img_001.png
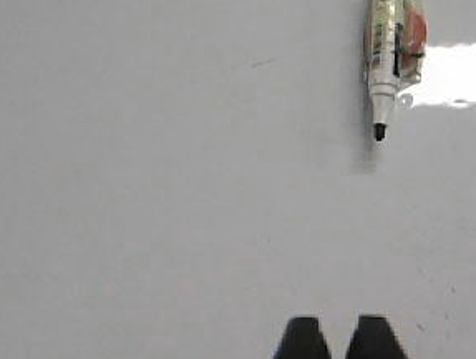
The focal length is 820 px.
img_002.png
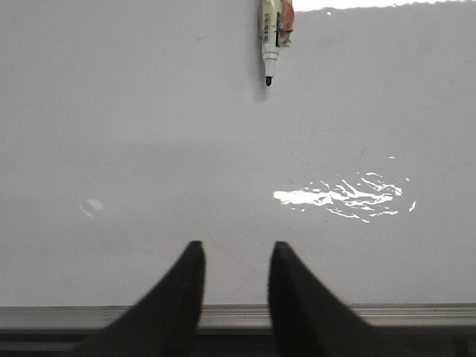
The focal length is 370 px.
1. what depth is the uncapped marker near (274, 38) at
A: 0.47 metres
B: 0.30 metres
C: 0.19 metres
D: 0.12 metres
B: 0.30 metres
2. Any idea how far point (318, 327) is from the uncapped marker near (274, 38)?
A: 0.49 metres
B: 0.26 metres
B: 0.26 metres
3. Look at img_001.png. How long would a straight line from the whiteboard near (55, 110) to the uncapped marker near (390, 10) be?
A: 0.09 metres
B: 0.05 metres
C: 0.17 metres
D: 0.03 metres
C: 0.17 metres
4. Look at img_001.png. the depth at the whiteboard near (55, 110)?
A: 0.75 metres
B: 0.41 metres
B: 0.41 metres
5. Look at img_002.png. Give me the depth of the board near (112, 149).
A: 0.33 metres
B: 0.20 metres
A: 0.33 metres
